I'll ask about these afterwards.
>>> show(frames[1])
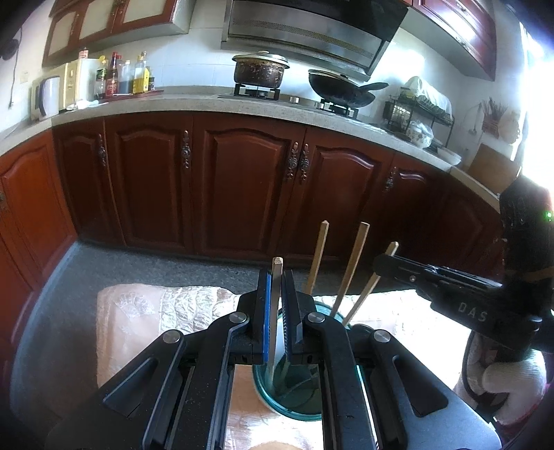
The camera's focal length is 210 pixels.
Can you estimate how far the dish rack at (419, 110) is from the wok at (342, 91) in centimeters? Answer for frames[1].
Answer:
67.4 cm.
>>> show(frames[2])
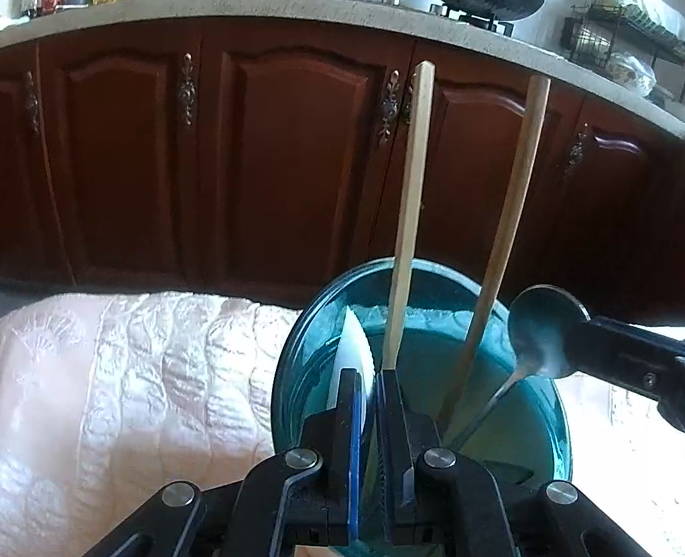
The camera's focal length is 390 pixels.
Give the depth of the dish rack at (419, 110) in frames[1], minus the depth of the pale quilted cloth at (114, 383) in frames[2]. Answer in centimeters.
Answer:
76.0 cm.
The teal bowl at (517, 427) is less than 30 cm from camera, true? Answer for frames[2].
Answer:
Yes.
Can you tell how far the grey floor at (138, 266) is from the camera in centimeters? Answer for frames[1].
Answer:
94.4 cm.
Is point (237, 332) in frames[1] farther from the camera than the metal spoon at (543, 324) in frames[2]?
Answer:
No.
